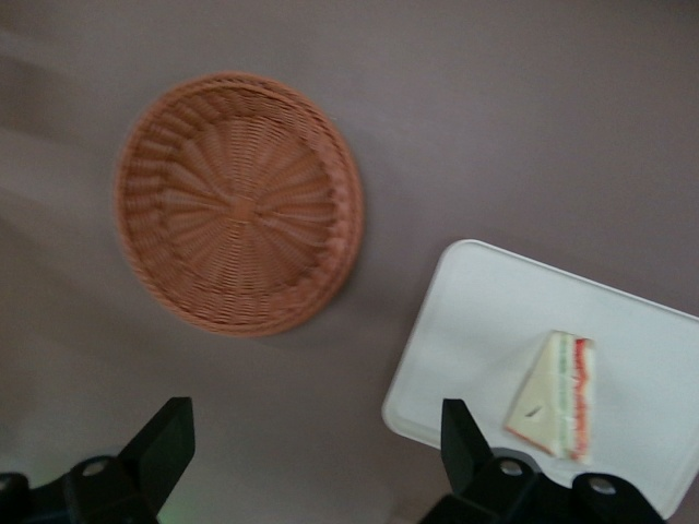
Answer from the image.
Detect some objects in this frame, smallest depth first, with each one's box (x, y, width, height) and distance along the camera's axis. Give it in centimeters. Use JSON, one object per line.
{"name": "white tray", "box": [383, 240, 316, 277], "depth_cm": 50.9}
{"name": "brown wicker basket", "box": [116, 72, 247, 264], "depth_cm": 51.2}

